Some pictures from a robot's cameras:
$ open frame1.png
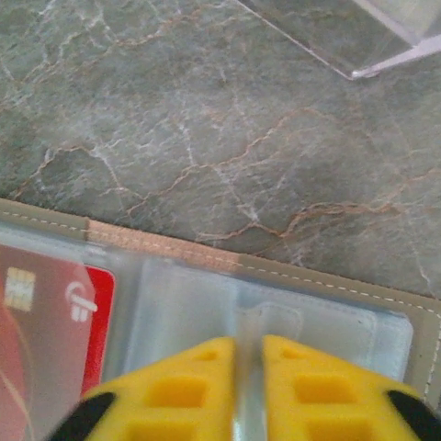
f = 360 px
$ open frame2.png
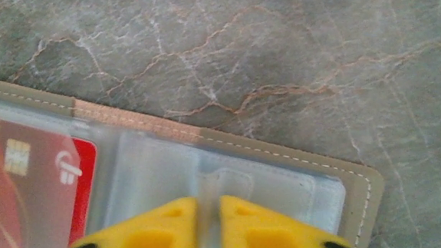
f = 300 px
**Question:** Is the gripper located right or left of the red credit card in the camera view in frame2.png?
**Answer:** right

